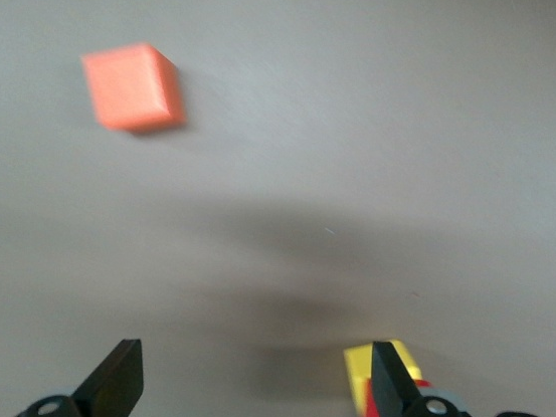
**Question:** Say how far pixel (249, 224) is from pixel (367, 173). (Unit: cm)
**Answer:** 11 centimetres

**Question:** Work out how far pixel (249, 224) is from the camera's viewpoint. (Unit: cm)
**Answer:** 34 centimetres

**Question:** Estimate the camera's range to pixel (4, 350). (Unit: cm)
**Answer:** 36 centimetres

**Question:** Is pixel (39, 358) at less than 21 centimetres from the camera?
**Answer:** no

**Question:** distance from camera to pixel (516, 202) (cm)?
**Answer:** 33 centimetres

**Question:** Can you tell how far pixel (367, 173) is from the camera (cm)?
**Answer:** 33 centimetres

